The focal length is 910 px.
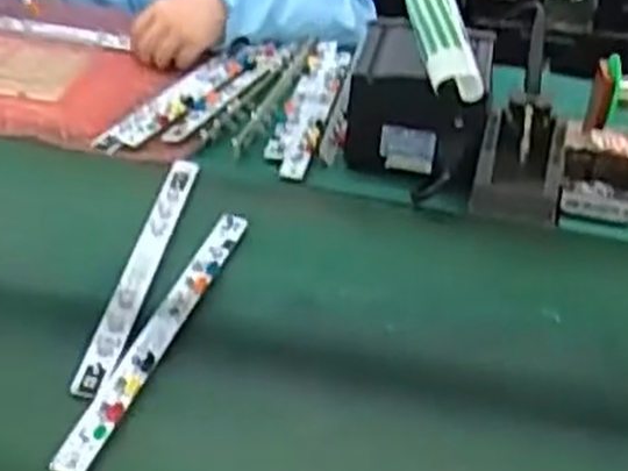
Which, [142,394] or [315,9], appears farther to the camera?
[315,9]

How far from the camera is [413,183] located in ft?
2.779

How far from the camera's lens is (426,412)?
62.0cm

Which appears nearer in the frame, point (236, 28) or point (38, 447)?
point (38, 447)

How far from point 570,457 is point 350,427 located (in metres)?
0.150

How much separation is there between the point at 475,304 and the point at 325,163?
23.1 centimetres

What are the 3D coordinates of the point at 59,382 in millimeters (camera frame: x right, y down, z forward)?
(-172, 99, 617)

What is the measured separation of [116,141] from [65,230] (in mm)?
141

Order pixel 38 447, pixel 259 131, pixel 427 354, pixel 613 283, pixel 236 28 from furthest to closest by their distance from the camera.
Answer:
pixel 236 28
pixel 259 131
pixel 613 283
pixel 427 354
pixel 38 447

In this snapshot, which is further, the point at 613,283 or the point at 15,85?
the point at 15,85

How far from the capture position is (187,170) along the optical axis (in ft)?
2.703

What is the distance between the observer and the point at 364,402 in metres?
0.624

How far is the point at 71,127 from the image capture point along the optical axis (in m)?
0.876

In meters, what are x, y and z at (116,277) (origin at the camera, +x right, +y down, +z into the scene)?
(-0.151, 0.032, 0.702)

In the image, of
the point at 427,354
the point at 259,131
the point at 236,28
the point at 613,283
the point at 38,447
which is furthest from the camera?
the point at 236,28

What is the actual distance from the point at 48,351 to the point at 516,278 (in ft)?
1.231

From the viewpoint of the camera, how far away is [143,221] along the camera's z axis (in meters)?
0.759

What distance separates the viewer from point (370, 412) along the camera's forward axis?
61.9 centimetres

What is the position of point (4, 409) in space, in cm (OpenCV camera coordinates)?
(-20.4, 11.5, 60.1)

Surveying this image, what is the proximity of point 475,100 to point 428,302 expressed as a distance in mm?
195

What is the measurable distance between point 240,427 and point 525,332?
0.233 m

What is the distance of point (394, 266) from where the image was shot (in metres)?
0.738

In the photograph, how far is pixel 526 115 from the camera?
2.769 feet
